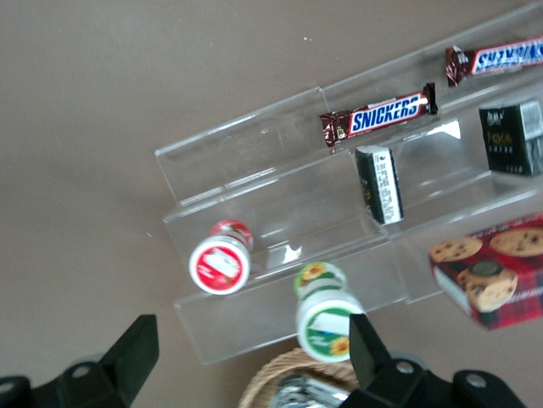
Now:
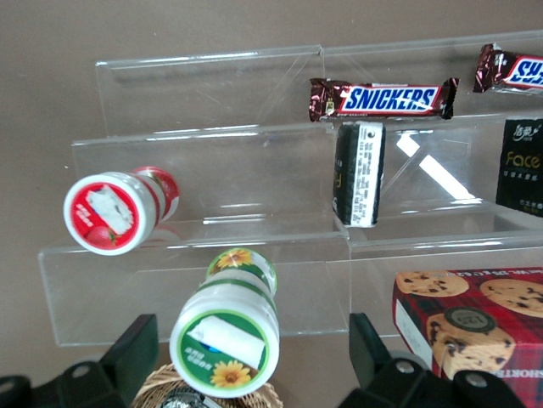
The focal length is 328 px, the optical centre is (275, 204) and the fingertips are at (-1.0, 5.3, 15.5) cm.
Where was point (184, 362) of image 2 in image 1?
[311, 345]
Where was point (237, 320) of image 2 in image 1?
[336, 311]
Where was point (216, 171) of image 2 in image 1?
[272, 209]
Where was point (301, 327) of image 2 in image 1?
[371, 305]
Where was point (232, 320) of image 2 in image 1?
[334, 312]
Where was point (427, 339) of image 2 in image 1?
[461, 289]
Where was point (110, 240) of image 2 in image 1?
[227, 283]
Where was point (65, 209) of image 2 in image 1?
[192, 271]
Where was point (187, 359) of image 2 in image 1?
[313, 343]
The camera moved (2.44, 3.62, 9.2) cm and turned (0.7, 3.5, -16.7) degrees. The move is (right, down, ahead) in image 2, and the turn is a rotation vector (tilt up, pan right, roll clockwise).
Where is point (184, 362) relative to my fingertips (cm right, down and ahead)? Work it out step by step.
Same point in image 1: (311, 345)
Lens distortion: small
Without the rotation = (311, 345) rotated by (-0.7, -3.5, 16.7) degrees = (249, 351)
Parallax in x = 249 - 184 = 65 px
Pixels from centre = 249 - 275 = -26 px
Depth = (focal length × move right - pixels from centre × move ahead) / parallax = (328 × 2.44 - (-26) × 9.2) / 65 = (800.32 - (-239.2)) / 65 = 1039.52 / 65 = 16.0 cm
Right of the camera = (x - centre x) × depth / focal length = (184 - 275) × 16.0 / 328 = -4.4 cm
Down from the camera = (y - centre y) × depth / focal length = (362 - 204) × 16.0 / 328 = 7.7 cm
Offset = (right, down, depth) - fingertips = (-4.4, 7.7, 16.0) - (-1.0, 5.3, 15.5) = (-3.4, 2.4, 0.5) cm
Between the fingers? no
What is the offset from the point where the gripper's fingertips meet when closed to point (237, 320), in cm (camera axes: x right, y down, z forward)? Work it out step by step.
Same point in image 1: (336, 311)
Lens distortion: small
Without the rotation = (336, 311) rotated by (-0.7, -3.5, 16.7) degrees = (282, 325)
Parallax in x = 282 - 237 = 45 px
Pixels from centre = 282 - 275 = 7 px
Depth = (focal length × move right - pixels from centre × move ahead) / parallax = (328 × 2.44 - 7 × 9.2) / 45 = (800.32 - 64.4) / 45 = 735.92 / 45 = 16.4 cm
Right of the camera = (x - centre x) × depth / focal length = (237 - 275) × 16.4 / 328 = -1.9 cm
Down from the camera = (y - centre y) × depth / focal length = (320 - 204) × 16.4 / 328 = 5.8 cm
Offset = (right, down, depth) - fingertips = (-1.9, 5.8, 16.4) - (-1.0, 5.3, 15.5) = (-0.9, 0.5, 0.9) cm
Between the fingers? maybe
